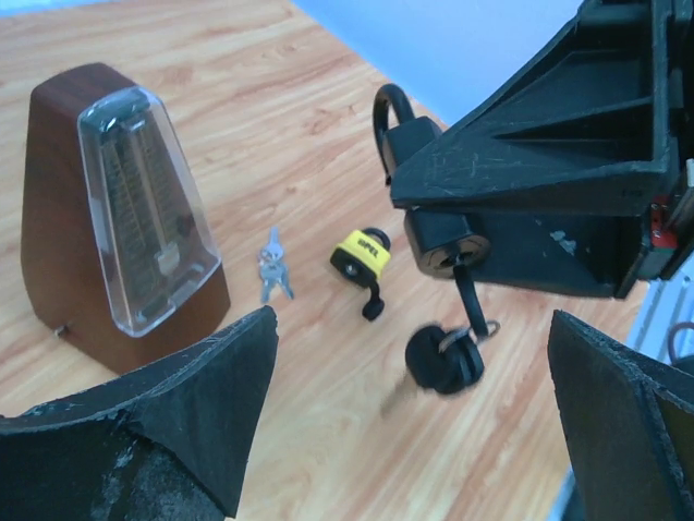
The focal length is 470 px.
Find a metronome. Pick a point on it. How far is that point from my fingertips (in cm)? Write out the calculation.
Where the fingertips would meet: at (412, 321), depth ≈ 14.9 cm
Metronome: at (121, 261), depth ≈ 25.1 cm
Ahead = object depth − fingertip depth = 25.1 − 14.9 = 10.2 cm
Right of the fingertips ≈ -15.7 cm
Down from the fingertips ≈ -2.0 cm
Total distance = √(ahead² + right² + down²) = √(10.2² + (-15.7)² + (-2.0)²) = 18.8 cm
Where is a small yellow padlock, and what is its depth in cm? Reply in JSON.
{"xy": [362, 255], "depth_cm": 42.6}
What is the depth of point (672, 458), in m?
0.078
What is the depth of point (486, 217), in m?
0.207
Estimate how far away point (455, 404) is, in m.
0.405
